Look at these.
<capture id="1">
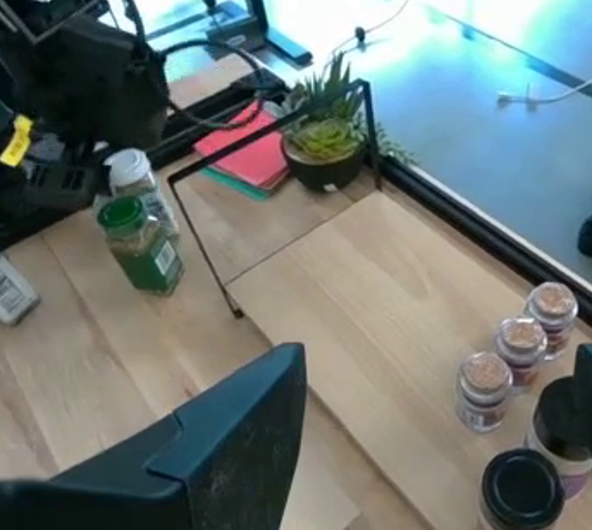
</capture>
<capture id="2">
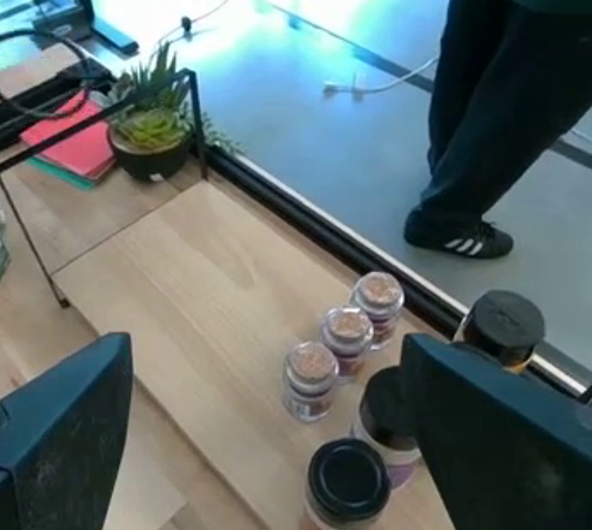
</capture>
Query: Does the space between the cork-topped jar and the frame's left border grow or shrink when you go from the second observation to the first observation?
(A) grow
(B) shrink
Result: A
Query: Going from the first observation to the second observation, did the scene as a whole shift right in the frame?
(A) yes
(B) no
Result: B
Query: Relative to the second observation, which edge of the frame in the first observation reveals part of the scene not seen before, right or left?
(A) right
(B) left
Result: B
